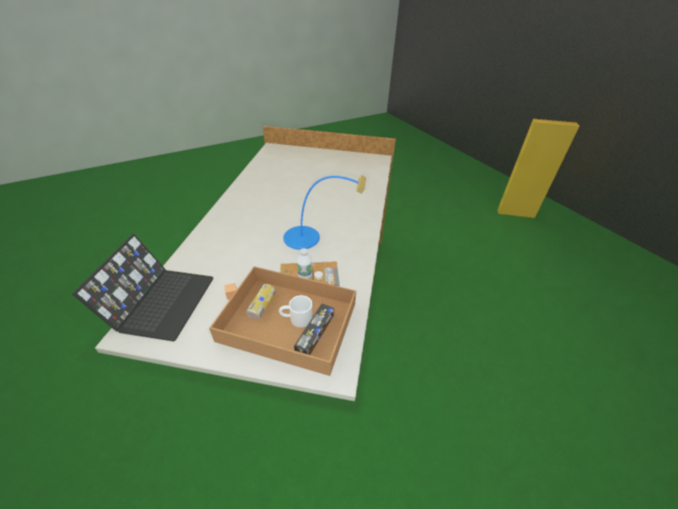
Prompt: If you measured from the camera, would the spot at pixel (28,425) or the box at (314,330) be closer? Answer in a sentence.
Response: It's the box at (314,330).

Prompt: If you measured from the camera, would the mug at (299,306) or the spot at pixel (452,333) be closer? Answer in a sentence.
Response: It's the mug at (299,306).

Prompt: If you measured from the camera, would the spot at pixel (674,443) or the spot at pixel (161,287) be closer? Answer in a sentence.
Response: It's the spot at pixel (161,287).

